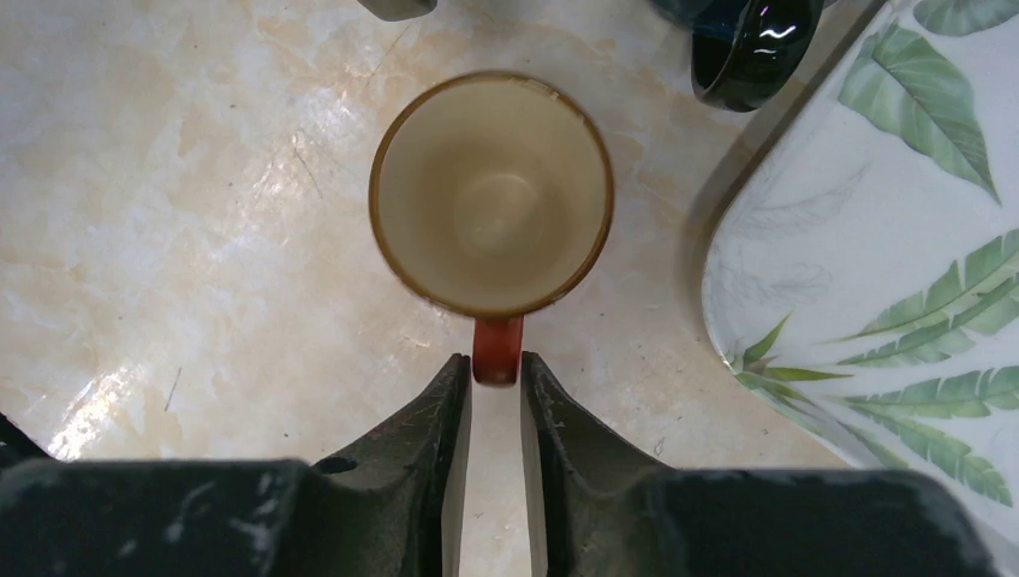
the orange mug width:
57 mm
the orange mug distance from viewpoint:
133 mm
